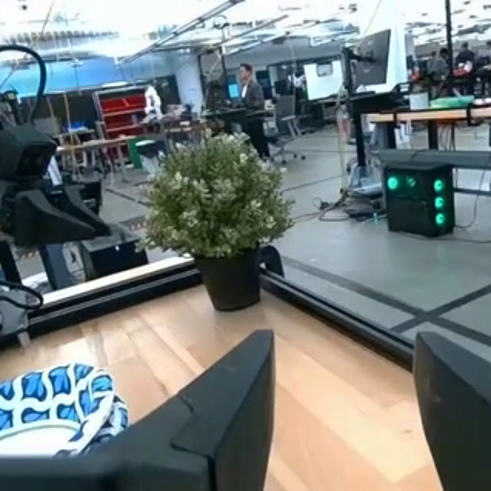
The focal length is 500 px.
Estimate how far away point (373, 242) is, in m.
3.788
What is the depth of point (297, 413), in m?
0.424
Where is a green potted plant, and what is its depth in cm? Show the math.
Pixel: (220, 208)
Edge pixels: (188, 253), (272, 167)
Span in pixels = √((272 - 188)² + (253 - 167)²) = 120 px
Real span ≈ 15.0 cm
Depth = focal length · real span / span in pixels = 500 · 15.0 / 120 = 62.5 cm
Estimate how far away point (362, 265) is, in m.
3.361
